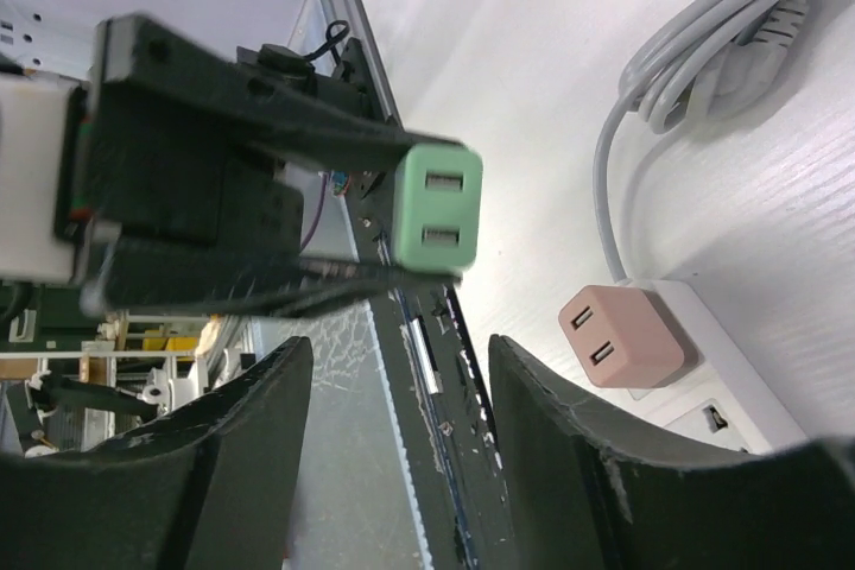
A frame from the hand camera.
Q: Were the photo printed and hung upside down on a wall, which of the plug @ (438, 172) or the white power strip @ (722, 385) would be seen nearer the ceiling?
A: The white power strip.
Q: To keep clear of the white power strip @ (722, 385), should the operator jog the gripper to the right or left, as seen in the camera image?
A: Left.
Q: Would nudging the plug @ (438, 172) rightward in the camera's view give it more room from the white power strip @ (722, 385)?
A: No.
